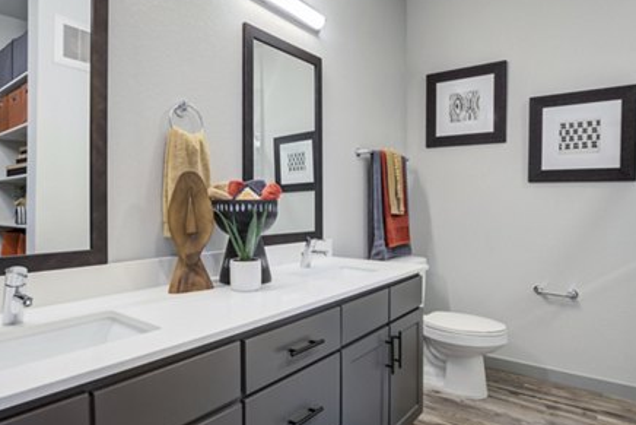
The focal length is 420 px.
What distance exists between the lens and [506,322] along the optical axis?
2.83 m

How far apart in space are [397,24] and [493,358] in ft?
7.82

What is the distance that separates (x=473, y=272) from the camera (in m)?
2.95

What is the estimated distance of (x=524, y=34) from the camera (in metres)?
2.75

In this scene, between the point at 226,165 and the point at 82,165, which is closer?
the point at 82,165

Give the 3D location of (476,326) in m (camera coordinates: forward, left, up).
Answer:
(2.37, -0.84, -0.61)

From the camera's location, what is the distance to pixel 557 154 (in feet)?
8.69

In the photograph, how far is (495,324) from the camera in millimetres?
2416

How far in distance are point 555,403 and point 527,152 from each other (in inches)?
56.7

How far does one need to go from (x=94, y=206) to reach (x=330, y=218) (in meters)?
1.36

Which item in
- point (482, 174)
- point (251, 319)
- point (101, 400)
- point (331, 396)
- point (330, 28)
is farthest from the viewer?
point (482, 174)

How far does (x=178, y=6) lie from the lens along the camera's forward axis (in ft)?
4.78

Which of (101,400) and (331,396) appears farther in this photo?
(331,396)

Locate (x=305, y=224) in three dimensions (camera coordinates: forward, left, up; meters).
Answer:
(2.14, 0.07, -0.06)

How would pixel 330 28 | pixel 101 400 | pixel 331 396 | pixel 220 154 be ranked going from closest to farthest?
pixel 101 400 → pixel 331 396 → pixel 220 154 → pixel 330 28

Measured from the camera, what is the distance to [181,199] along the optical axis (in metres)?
1.29

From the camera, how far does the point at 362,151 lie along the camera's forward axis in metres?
2.58

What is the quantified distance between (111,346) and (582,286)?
2.66 metres

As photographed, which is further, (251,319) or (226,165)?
(226,165)

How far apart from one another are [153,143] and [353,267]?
109 cm

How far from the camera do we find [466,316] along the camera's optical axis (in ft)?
8.50

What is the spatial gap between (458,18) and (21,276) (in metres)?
3.03

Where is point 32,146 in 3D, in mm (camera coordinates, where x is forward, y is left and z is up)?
(1089, 807, 185)
